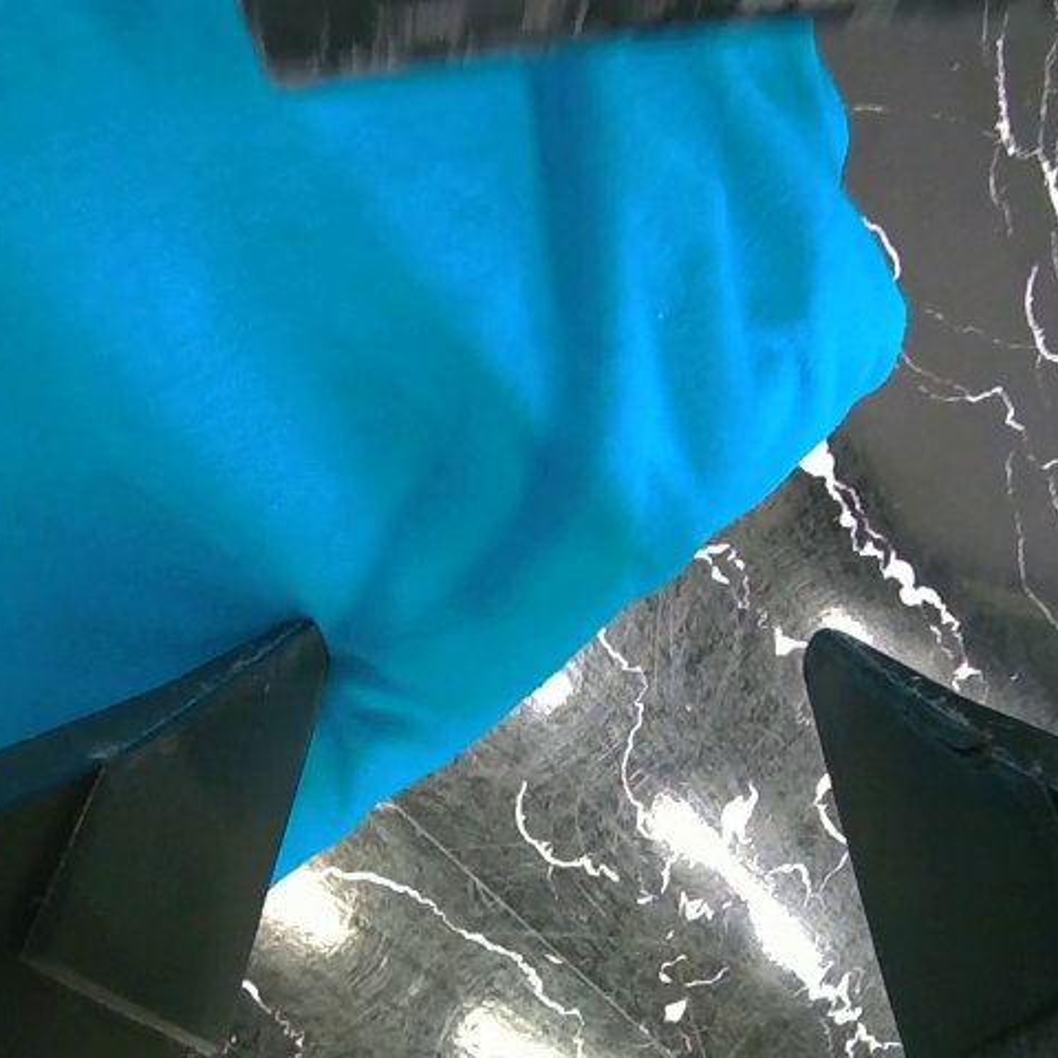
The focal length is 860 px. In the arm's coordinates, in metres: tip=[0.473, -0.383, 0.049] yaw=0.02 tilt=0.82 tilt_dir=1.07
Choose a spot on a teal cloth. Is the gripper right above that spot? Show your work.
Teal cloth: at (415, 362)
Going straight down, the gripper lands at: (553, 643)
Gap right in the picture ≈ -0.023 m
Gap up in the picture ≈ 0.047 m
Picture right, in the arm's axes = (cos(yaw), sin(yaw)) = (cos(0.02), sin(0.02)) = (1.000, 0.020)
Picture up, in the arm's axes = (-sin(yaw), cos(yaw)) = (-0.020, 1.000)
Move = gap right * picture right + gap up * picture up = -0.023 * (1.000, 0.020) + 0.047 * (-0.020, 1.000) = (-0.024, 0.047) m
New position = tip + move = (0.473, -0.383) + (-0.024, 0.047) = (0.449, -0.336) m
Length of the move = sqrt((-0.024)^2 + 0.047^2) = 0.053 m
Lined up (within 0.02 m)? 0.053 >= 0.02, so no
